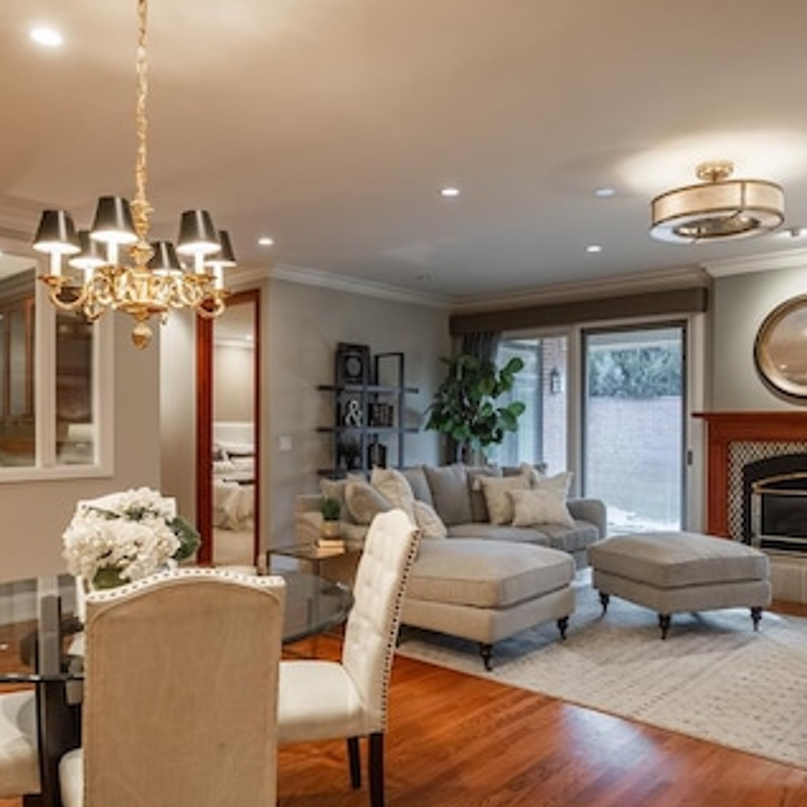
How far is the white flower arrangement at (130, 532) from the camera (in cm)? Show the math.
Edges: (67, 571), (195, 531)
Real size ~ 36.4 cm
Size in the image = sqrt((195 - 67)**2 + (571 - 531)**2) = 134 px
Focal length ~ 750 px
Depth = focal length * real size / size in the image = 750 * 36.4 / 134 = 203.7 cm
